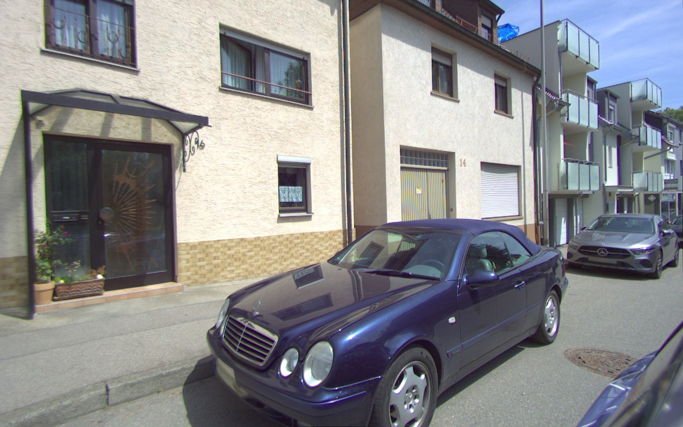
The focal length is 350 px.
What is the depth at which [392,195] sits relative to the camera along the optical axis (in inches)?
346

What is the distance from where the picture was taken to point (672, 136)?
27.8m

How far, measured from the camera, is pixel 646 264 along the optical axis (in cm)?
777

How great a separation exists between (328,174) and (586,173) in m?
13.5

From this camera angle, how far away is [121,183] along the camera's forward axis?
5135 millimetres

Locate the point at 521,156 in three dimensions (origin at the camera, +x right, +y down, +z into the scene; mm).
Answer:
(6896, -1908, 13188)

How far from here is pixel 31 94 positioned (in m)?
3.60

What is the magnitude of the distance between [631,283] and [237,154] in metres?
8.21

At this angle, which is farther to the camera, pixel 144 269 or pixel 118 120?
pixel 144 269

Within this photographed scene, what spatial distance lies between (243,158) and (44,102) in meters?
2.93

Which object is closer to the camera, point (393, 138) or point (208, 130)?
point (208, 130)

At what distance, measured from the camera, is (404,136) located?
9065 mm

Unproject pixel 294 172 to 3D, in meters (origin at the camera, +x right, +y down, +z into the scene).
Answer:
(-0.91, -0.75, 7.44)

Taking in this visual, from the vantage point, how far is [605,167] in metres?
18.8

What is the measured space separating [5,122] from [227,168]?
280 centimetres

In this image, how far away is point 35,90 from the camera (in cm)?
437

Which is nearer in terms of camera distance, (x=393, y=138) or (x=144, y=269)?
(x=144, y=269)

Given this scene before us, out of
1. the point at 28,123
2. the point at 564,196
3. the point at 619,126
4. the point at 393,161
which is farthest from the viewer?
the point at 619,126

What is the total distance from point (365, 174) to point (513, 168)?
7.06 m

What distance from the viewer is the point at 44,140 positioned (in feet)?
14.8

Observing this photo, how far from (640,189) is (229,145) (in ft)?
87.1

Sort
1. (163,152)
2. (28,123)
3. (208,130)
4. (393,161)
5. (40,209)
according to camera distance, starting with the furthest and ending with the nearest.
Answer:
(393,161) → (208,130) → (163,152) → (40,209) → (28,123)

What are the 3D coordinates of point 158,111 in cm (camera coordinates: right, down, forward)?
(-222, -117, 440)
